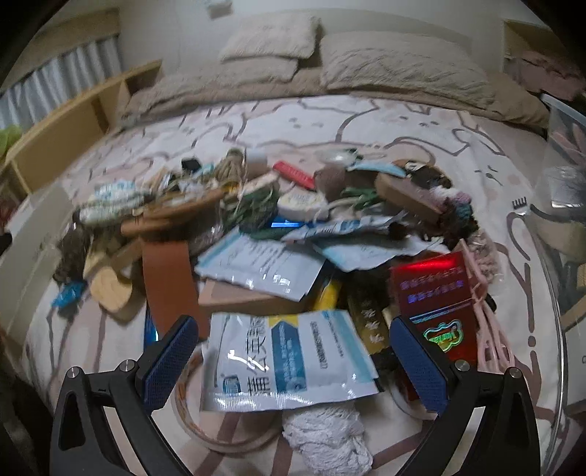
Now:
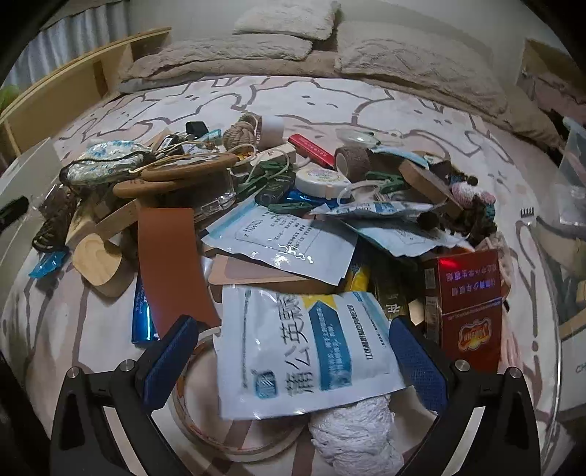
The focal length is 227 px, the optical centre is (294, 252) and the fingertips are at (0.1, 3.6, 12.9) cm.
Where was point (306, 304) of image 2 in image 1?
[270, 323]
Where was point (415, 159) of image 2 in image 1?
[391, 171]
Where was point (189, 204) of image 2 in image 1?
[186, 237]
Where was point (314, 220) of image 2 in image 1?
[286, 244]
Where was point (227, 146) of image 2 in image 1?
[219, 180]
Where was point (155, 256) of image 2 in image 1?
[158, 284]
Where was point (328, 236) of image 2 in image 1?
[298, 257]
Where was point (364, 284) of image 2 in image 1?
[333, 296]
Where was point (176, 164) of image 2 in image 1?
[172, 205]
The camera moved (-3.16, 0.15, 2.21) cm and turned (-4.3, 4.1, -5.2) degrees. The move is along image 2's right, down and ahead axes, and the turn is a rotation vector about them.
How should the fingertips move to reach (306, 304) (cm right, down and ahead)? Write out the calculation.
Match in image 1: (270, 323)
Lens distortion: small
Without the rotation = (270, 323) rotated by (4.3, -4.1, 5.2) degrees = (249, 302)
Disparity in x = 249 - 306 = -57 px
Pixels from centre = 249 - 294 = -45 px
Depth = (focal length * move right - pixels from centre * move ahead) / disparity = (227 * (-3.16) - (-45) * 2.21) / (-57) = (-717.32 - (-99.45)) / (-57) = -617.87 / (-57) = 10.8 cm
Right of the camera = (x - centre x) * depth / focal length = (306 - 294) * 10.8 / 227 = 0.6 cm
Down from the camera = (y - centre y) * depth / focal length = (304 - 252) * 10.8 / 227 = 2.5 cm
Offset = (right, down, depth) - fingertips = (0.6, 2.5, 10.8) - (0.1, 3.6, 12.9) = (0.5, -1.1, -2.1) cm
Between the fingers? maybe
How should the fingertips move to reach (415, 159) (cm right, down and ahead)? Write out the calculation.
Match in image 1: (391, 171)
Lens distortion: too large to triangulate
Depth ≈ 21.0 cm
Right of the camera ≈ 13.4 cm
Down from the camera ≈ -10.3 cm
Offset = (right, down, depth) - fingertips = (13.4, -10.3, 21.0) - (0.1, 3.6, 12.9) = (13.3, -13.9, 8.1) cm
Between the fingers? no
